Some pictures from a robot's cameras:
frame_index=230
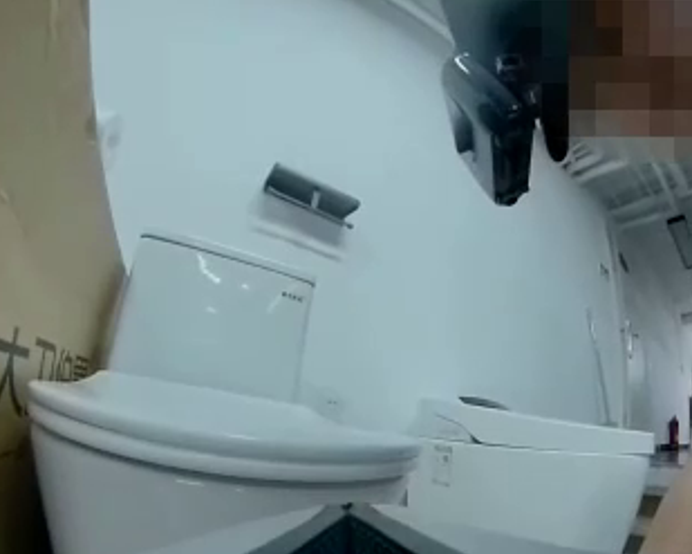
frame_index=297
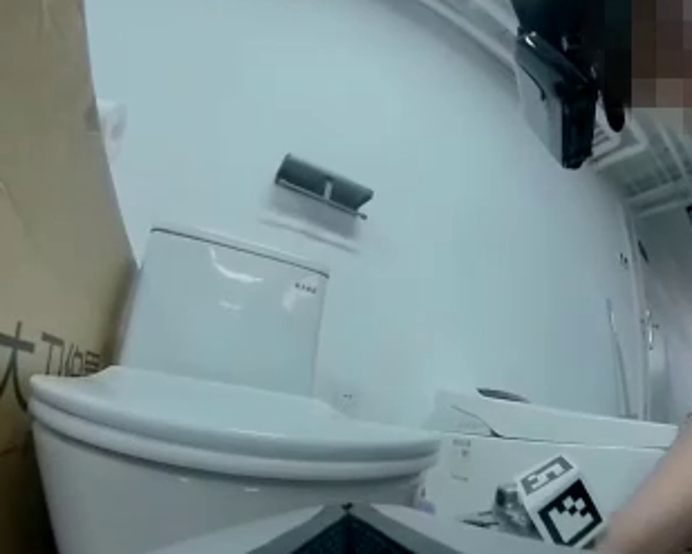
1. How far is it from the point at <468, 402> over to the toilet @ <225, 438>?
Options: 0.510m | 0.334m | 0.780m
0.780m
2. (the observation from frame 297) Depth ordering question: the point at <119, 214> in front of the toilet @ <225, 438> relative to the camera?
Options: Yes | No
No
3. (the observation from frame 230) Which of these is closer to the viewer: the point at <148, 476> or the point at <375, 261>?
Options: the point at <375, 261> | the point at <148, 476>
the point at <148, 476>
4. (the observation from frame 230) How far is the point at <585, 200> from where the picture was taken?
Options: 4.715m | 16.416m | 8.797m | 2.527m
2.527m
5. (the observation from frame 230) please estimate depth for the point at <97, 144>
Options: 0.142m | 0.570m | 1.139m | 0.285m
0.285m
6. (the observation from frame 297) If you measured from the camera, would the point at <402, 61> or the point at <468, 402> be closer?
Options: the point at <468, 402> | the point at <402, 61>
the point at <468, 402>
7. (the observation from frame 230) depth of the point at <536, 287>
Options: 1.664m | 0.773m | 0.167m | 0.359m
1.664m
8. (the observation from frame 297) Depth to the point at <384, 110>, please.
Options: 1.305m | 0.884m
1.305m
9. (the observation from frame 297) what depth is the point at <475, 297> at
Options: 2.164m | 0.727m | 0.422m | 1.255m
1.255m
